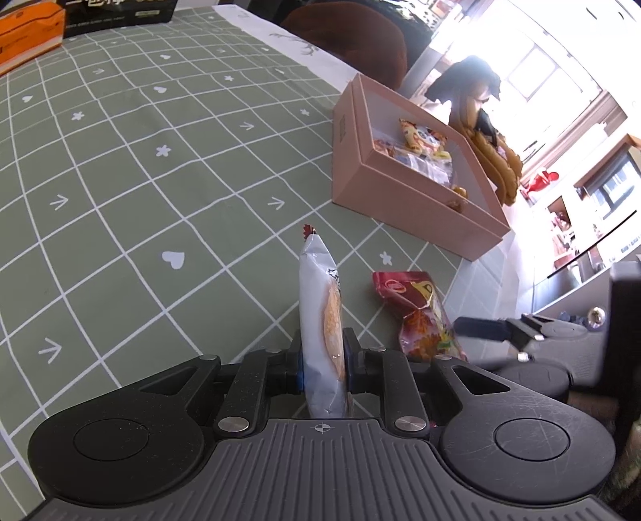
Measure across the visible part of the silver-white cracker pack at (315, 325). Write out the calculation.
Actual size ≈ 1.6 cm
Edge pixels: (300, 327), (341, 324)
Apparent size = sqrt((341 - 300)^2 + (327 - 324)^2) = 41 px
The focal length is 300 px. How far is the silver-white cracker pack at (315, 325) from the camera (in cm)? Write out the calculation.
Depth = focal length * actual size / apparent size = 300 * 1.6 / 41 = 11.7 cm
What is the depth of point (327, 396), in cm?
9.9
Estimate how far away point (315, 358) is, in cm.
10.4
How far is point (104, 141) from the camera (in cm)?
19.3
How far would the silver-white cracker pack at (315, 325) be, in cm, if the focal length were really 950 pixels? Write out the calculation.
Depth = focal length * actual size / apparent size = 950 * 1.6 / 41 = 37.1 cm
